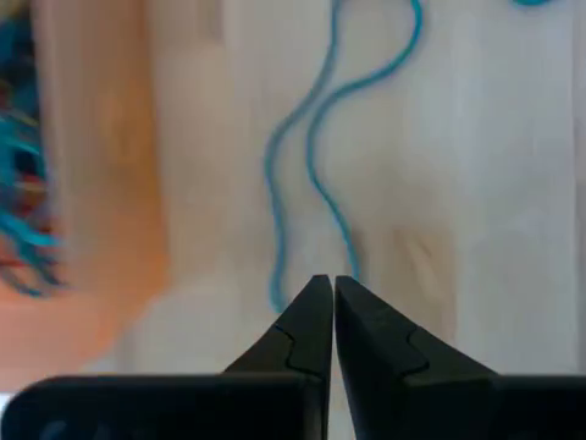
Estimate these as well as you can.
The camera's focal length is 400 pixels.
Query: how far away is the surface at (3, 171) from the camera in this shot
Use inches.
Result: 6.0 inches
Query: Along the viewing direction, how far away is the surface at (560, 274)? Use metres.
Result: 0.147 metres
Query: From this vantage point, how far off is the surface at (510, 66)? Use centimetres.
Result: 14.6 centimetres
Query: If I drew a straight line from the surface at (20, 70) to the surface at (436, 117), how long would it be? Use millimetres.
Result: 157 millimetres
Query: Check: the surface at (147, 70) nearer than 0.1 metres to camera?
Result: nope
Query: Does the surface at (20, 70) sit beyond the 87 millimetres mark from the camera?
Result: yep
